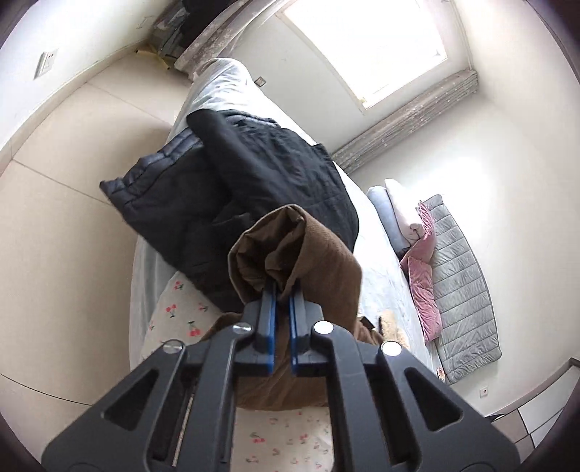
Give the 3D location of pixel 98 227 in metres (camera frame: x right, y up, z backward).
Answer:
(-0.510, 0.013, -0.462)

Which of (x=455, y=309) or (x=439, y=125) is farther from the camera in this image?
(x=439, y=125)

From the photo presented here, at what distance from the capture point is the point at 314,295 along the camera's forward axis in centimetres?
11.6

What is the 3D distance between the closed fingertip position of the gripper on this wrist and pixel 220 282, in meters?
0.097

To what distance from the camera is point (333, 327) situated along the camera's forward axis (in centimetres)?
7.4

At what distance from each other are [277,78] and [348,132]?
0.974 m

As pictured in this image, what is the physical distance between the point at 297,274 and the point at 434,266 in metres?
2.040

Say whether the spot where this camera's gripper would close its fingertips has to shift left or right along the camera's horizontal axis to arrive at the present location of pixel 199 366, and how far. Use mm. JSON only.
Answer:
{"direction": "left", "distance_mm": 26}

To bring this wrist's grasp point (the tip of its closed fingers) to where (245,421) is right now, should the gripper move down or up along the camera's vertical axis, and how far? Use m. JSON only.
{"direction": "down", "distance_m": 0.177}

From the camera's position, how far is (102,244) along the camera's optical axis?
1.489 ft

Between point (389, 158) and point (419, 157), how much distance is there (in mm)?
382

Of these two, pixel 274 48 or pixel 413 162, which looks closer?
pixel 274 48

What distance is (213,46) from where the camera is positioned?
1.041m

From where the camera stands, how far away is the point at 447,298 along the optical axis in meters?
1.458

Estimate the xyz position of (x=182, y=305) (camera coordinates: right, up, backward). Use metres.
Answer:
(-0.103, -0.075, -0.205)

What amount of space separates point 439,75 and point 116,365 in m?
3.193

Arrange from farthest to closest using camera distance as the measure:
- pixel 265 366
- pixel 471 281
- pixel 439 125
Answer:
1. pixel 439 125
2. pixel 471 281
3. pixel 265 366

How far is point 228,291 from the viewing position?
0.202 metres

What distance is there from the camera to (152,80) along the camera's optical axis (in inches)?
36.81

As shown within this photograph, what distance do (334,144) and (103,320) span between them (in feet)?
8.094

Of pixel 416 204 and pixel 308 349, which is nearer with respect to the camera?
pixel 308 349

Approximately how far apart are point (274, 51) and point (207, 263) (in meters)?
1.957

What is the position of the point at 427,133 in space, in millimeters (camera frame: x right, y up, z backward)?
(1707, 1162, -2025)

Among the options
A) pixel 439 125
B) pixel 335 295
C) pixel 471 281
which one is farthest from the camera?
pixel 439 125

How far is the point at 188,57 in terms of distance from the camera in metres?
1.072

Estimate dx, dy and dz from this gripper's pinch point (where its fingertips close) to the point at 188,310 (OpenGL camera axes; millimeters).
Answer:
(-96, -46, -75)

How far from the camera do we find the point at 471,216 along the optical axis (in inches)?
61.62
